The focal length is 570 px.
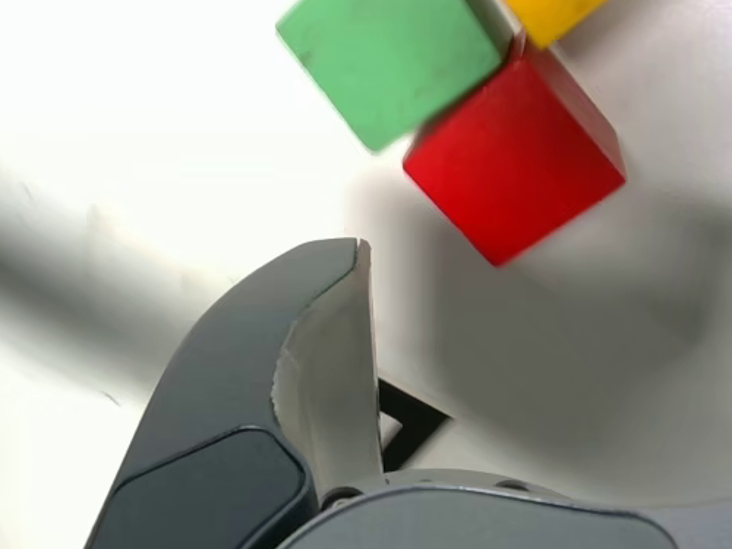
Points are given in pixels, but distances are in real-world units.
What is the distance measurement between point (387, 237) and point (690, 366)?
0.119 m

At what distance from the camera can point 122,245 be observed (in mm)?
245

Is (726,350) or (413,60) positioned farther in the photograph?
(726,350)

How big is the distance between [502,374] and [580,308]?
0.043 metres

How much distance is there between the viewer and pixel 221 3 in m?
0.181

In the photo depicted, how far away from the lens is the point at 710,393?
0.682 ft

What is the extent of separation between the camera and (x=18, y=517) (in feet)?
1.384

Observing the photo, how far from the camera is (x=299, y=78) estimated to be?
18.7cm

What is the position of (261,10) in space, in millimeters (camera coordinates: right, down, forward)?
(-32, -81, 179)

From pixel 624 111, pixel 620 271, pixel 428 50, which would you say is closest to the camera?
pixel 428 50

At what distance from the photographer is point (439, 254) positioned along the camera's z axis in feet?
0.680

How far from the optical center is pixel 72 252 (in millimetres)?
256

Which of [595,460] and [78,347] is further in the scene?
[78,347]

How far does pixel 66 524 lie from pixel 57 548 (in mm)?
46

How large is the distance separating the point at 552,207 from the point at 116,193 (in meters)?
0.173

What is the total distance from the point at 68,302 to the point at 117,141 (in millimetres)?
99

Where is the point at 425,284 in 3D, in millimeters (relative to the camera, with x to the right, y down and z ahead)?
(22, 4, 216)

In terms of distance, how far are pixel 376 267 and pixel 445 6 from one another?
0.106m

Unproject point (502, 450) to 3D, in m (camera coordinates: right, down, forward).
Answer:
(0.061, 0.078, 0.251)

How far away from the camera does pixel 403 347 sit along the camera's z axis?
0.235 meters

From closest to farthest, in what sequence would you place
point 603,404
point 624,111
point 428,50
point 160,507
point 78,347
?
point 160,507
point 428,50
point 624,111
point 603,404
point 78,347

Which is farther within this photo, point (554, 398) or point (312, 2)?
point (554, 398)

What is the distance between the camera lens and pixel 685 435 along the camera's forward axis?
0.723 ft
